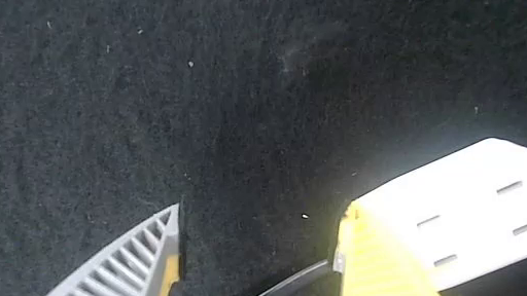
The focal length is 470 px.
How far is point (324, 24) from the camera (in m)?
0.14
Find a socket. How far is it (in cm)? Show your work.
Position in the image: (476, 206)
Edge pixels: (440, 159), (486, 274)
Apparent span = √((486 − 440)² + (274 − 159)²) = 124 px
True span ≈ 3.2 cm
Distance = focal length × true span / apparent span = 470 × 3.2 / 124 = 12.1 cm
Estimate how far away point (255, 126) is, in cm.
14.3
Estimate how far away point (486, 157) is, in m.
0.12
